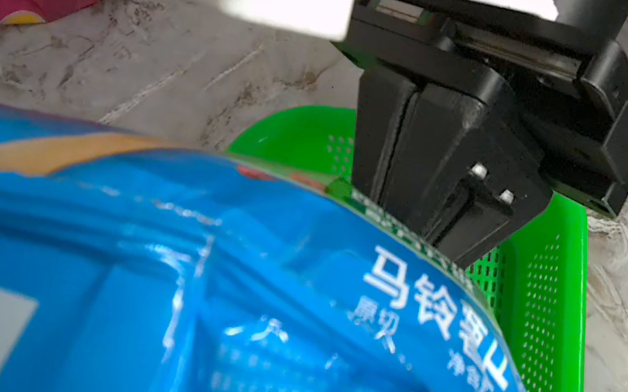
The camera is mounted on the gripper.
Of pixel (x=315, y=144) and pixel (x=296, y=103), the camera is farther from pixel (x=296, y=103).
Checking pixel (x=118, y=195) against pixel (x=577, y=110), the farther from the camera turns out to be pixel (x=577, y=110).
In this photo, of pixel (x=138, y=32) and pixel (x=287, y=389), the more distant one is pixel (x=138, y=32).
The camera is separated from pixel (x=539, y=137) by 15 cm.
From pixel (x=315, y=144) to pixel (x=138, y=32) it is 28 cm.
